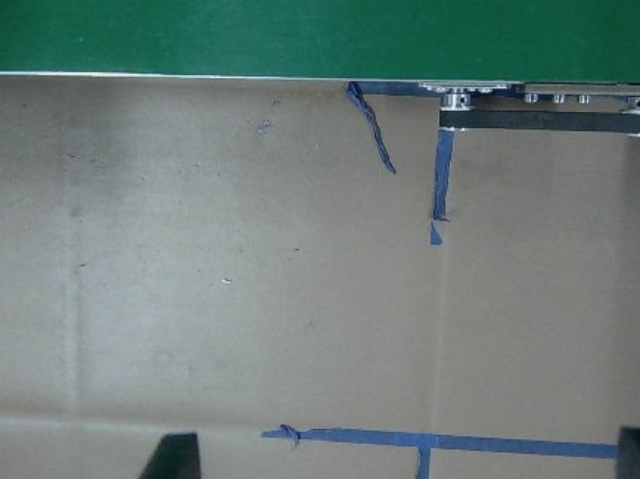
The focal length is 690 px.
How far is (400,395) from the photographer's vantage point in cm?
47.4

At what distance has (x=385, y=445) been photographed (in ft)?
1.583

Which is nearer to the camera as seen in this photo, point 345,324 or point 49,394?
point 345,324

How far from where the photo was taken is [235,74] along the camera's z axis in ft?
1.216

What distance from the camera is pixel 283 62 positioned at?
1.206ft

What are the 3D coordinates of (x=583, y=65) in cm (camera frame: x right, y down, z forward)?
(13.9, -9.2, 35.2)

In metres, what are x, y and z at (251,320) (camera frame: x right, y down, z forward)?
(-0.046, 0.055, 0.474)

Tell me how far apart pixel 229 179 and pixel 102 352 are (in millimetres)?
153

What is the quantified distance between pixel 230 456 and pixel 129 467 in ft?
0.244

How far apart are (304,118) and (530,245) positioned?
169 millimetres

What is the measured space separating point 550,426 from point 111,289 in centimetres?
31.4

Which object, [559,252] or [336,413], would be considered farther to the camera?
[336,413]

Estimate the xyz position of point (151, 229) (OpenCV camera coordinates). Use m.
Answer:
(-0.113, -0.007, 0.469)

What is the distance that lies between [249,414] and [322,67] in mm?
252

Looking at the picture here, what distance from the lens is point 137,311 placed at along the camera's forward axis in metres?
0.481

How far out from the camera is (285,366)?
1.570ft

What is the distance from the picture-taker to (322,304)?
18.38 inches

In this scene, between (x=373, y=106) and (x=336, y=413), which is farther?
(x=336, y=413)

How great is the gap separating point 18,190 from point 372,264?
244 millimetres

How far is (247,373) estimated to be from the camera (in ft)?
1.582

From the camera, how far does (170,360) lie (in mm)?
486
